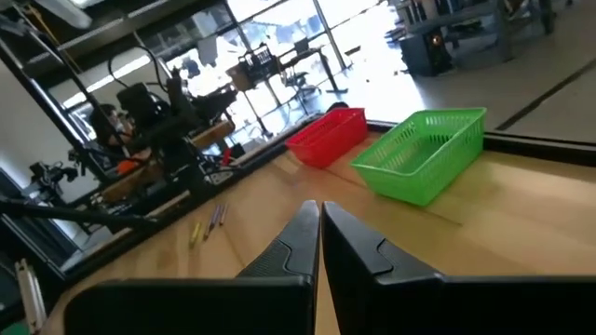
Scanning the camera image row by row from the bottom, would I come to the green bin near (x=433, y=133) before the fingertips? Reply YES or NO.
NO
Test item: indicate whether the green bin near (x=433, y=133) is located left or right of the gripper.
Right
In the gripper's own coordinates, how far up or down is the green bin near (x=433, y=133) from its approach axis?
Down: 2.2 inches
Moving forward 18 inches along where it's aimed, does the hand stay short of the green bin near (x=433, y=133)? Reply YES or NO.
NO
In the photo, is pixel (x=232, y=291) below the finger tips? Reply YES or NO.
YES
